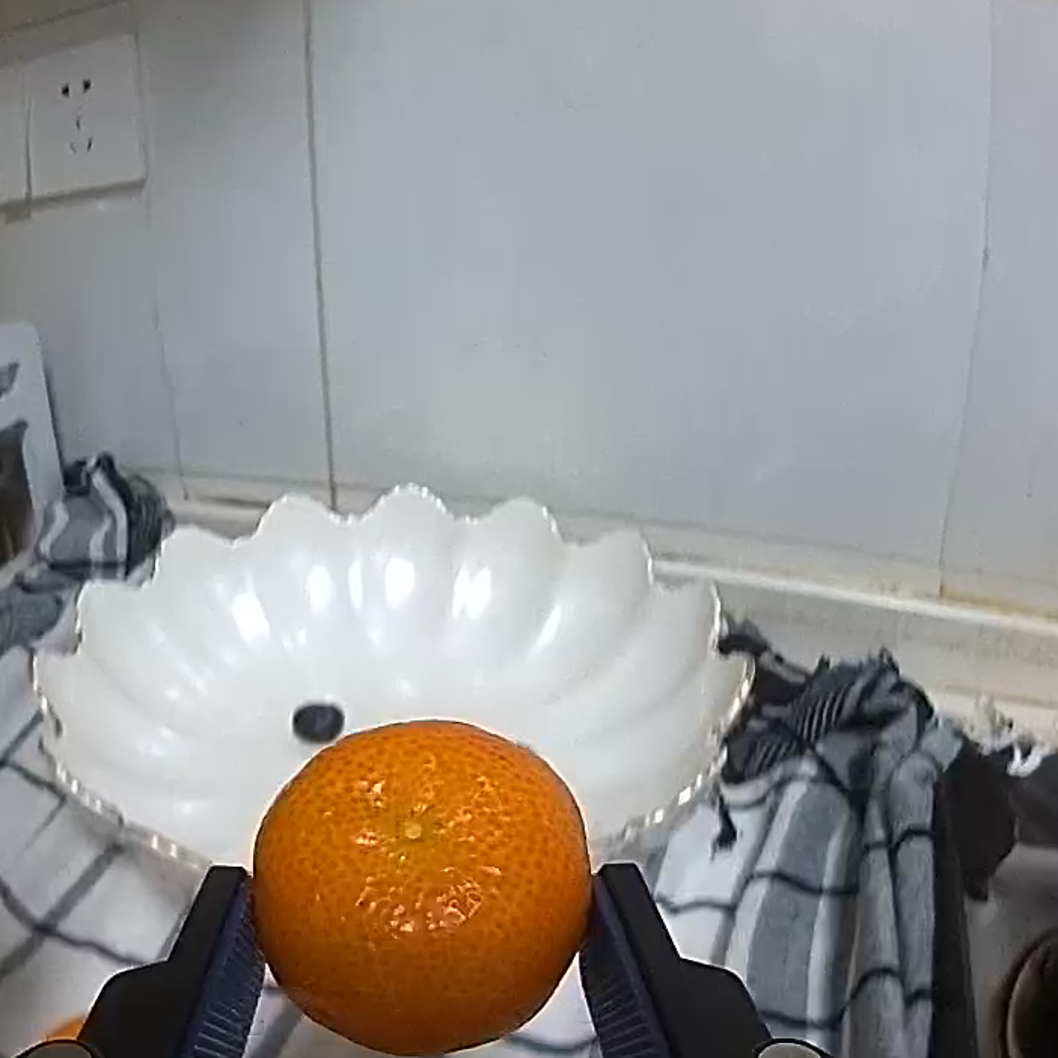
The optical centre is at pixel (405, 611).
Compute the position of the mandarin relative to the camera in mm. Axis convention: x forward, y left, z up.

104, 0, -31

